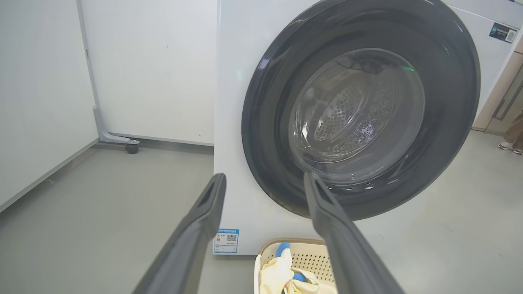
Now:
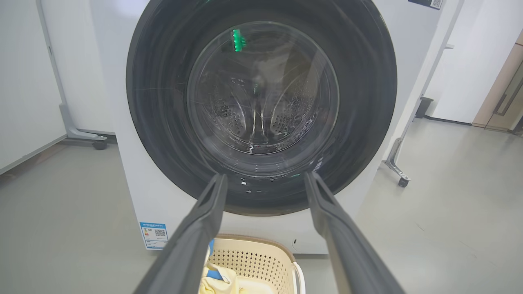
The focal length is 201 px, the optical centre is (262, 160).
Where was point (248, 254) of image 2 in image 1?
[317, 256]
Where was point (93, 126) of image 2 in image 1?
[125, 130]
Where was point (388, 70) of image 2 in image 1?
[474, 94]
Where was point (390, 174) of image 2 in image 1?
hidden
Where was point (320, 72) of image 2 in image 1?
[406, 91]
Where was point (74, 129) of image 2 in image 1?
[106, 132]
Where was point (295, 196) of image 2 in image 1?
[372, 203]
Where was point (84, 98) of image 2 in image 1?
[119, 102]
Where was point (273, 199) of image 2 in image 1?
[351, 205]
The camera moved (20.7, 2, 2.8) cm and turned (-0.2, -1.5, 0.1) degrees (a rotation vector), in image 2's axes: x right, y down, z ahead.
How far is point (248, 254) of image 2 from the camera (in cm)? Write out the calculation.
Match in image 1: (317, 256)
Lens distortion: small
Corrected for the turn = (317, 256) rotated by (0.2, 1.5, -0.1) degrees = (323, 256)
Disparity in x = 323 - 248 = 75 px
Pixels from centre = 323 - 262 = 61 px
Depth = (focal length * move right - pixels from centre * move ahead) / disparity = (201 * 20.7 - 61 * 2.8) / 75 = (4160.7 - 170.8) / 75 = 3989.9 / 75 = 53.2 cm
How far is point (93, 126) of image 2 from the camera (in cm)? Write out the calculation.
Match in image 1: (125, 130)
Lens distortion: too large to triangulate
Estimated depth ~ 104.9 cm
